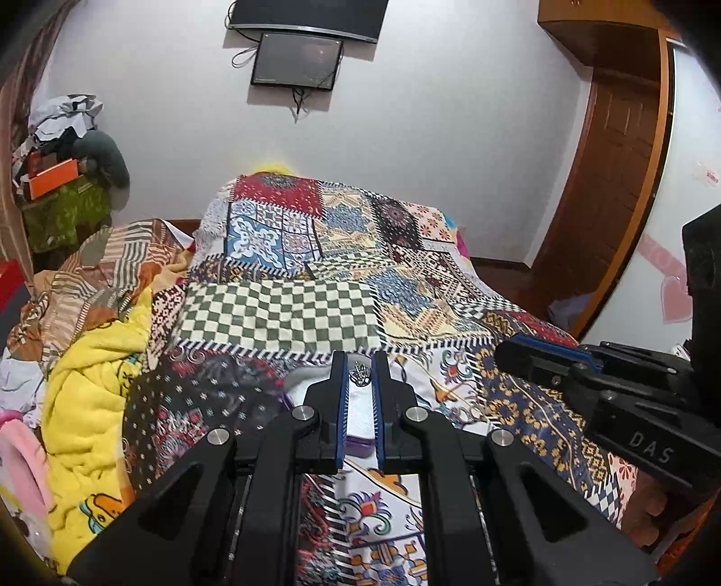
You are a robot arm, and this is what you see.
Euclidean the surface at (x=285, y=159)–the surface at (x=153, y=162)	74.2 centimeters
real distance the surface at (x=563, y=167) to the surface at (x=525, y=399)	226.5 centimeters
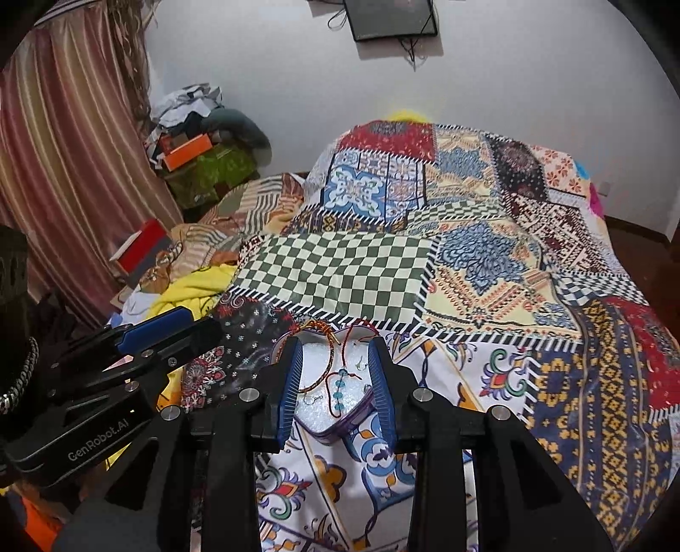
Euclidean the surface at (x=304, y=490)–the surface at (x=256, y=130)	164.9 centimeters
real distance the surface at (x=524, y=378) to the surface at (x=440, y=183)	43.1 centimeters
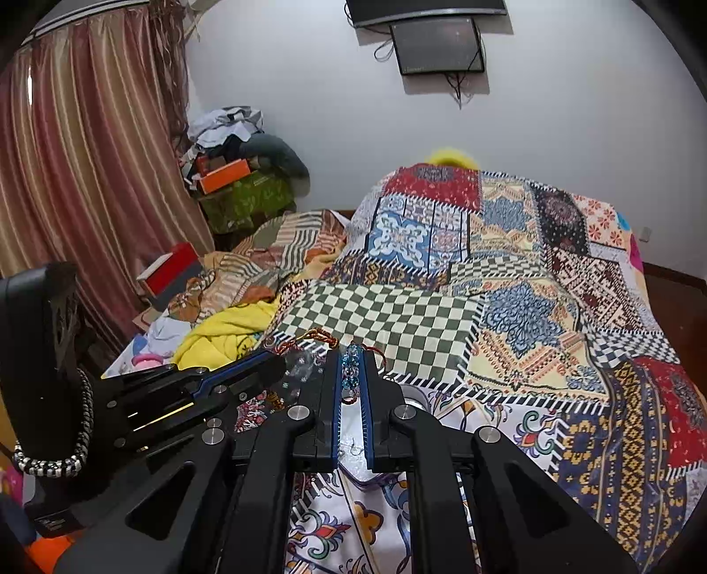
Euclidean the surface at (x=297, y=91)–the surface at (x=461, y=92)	89.2 centimeters
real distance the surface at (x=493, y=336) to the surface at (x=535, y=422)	10.4 centimeters
